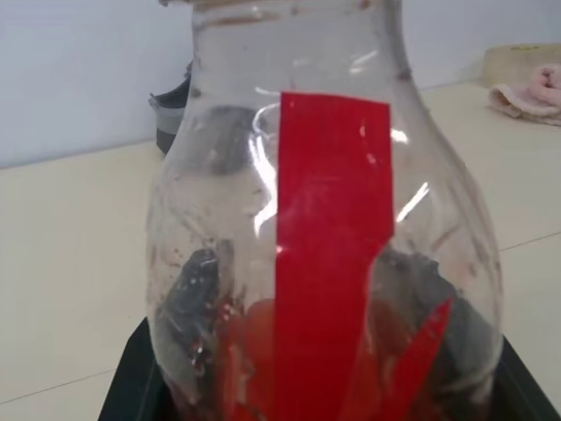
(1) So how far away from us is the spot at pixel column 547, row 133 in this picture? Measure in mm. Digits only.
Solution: 435
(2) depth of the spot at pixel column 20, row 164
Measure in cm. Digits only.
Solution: 47.8
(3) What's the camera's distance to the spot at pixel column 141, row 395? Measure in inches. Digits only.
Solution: 2.3
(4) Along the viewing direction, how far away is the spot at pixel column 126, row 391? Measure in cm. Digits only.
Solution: 6.1
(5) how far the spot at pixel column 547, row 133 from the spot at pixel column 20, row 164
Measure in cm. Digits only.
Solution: 59.7
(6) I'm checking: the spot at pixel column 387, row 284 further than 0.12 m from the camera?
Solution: no
